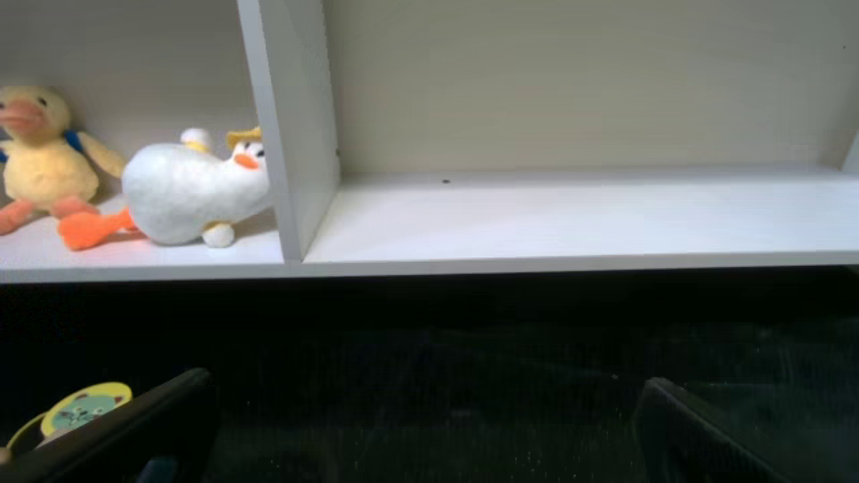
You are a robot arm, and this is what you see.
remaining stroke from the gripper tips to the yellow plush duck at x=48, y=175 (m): 0.285
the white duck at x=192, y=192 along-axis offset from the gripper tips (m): 0.222
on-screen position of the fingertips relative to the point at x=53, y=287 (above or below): below
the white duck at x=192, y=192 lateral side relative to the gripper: left
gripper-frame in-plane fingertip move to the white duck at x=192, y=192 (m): left by 0.175; down by 0.043
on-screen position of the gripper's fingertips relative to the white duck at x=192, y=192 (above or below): below
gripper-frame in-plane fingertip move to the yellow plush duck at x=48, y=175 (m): left by 0.335; down by 0.052
